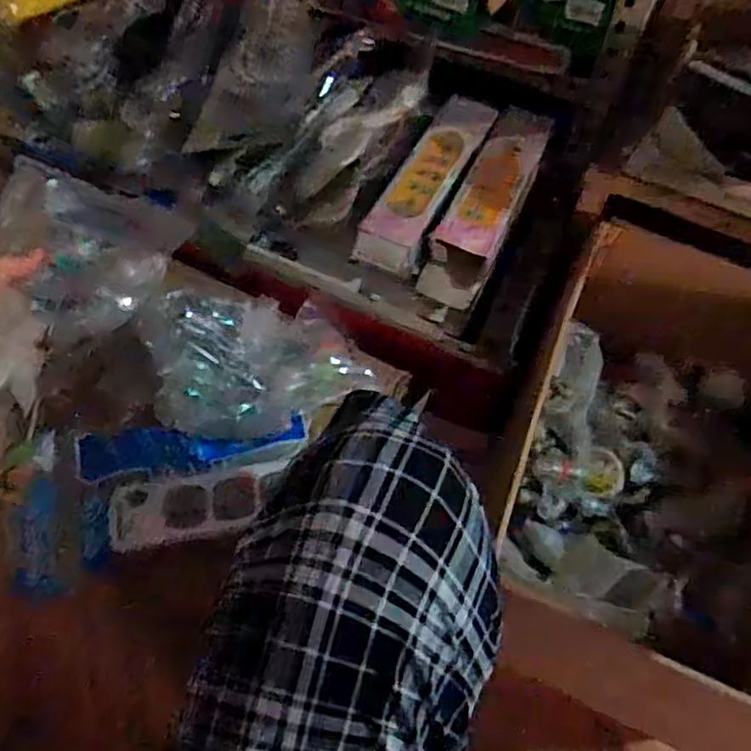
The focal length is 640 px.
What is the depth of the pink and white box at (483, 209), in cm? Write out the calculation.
Opposite edges: (528, 111), (438, 306)
Actual span ≈ 22.4 cm
Apparent span = √((528 - 438)² + (306 - 111)²) = 215 px
Depth = focal length × actual span / apparent span = 640 × 22.4 / 215 = 66.7 cm
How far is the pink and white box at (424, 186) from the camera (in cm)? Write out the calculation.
Opposite edges: (466, 98), (376, 267)
Actual span ≈ 19.9 cm
Apparent span = √((466 - 376)² + (267 - 98)²) = 191 px
Depth = focal length × actual span / apparent span = 640 × 19.9 / 191 = 66.7 cm
